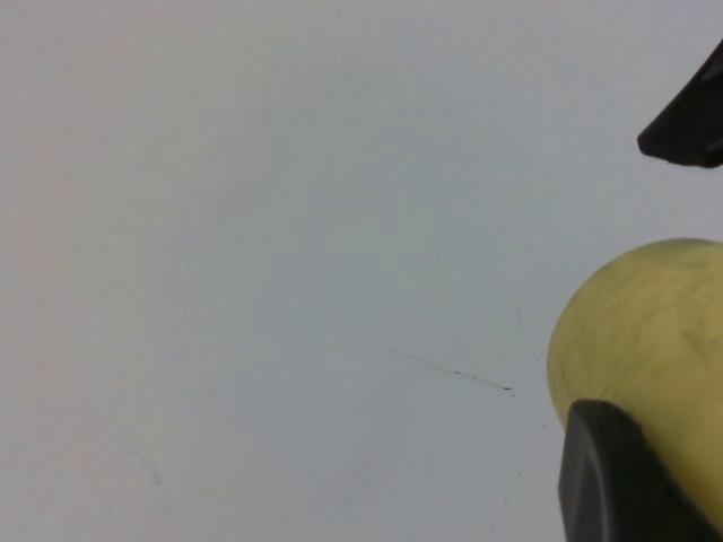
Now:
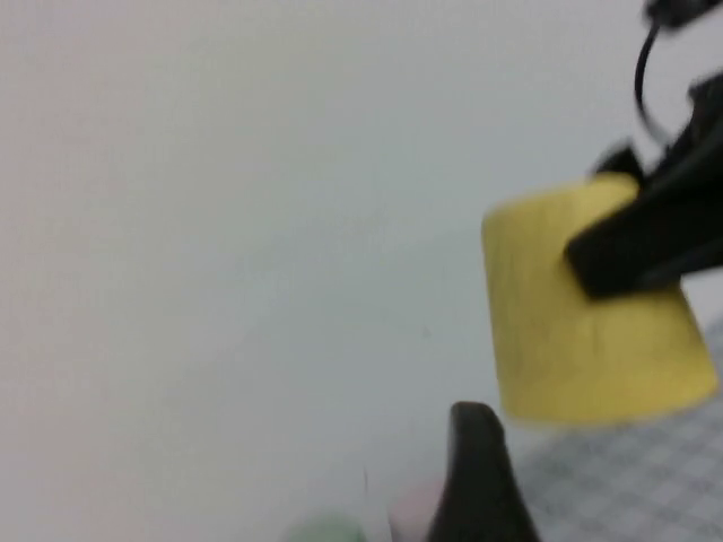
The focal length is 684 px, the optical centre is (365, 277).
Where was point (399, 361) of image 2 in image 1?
[464, 417]
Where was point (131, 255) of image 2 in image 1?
[162, 319]
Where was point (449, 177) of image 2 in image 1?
[496, 212]
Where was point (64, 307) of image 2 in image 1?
[95, 379]
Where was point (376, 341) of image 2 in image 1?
[436, 396]
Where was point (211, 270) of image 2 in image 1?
[248, 329]
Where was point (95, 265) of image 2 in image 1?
[125, 333]
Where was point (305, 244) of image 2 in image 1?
[346, 294]
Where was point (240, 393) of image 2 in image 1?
[288, 463]
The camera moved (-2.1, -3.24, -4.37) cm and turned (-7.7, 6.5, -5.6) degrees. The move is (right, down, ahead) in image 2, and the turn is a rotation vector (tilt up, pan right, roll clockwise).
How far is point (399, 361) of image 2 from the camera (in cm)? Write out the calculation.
Same point in image 1: (464, 417)
Lens distortion: small
Corrected for the turn = (464, 417) rotated by (7.7, -6.5, 5.6) degrees = (375, 327)
Parallax in y = 327 - 361 = -34 px
Pixels from centre = 327 - 277 = 50 px
Depth = (focal length * move down - pixels from centre * move ahead) / parallax = (684 * (-3.24) - 50 * (-4.37)) / (-34) = (-2216.16 - (-218.5)) / (-34) = -1997.66 / (-34) = 58.8 cm
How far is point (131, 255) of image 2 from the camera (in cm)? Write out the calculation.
Same point in image 1: (162, 319)
Lens distortion: small
Corrected for the turn = (162, 319) rotated by (7.7, -6.5, 5.6) degrees = (75, 202)
Parallax in x = 75 - 131 = -56 px
Pixels from centre = 75 - 365 = -290 px
Depth = (focal length * move right - pixels from centre * move ahead) / parallax = (684 * (-2.1) - (-290) * (-4.37)) / (-56) = (-1436.4 - 1267.3) / (-56) = -2703.7 / (-56) = 48.3 cm
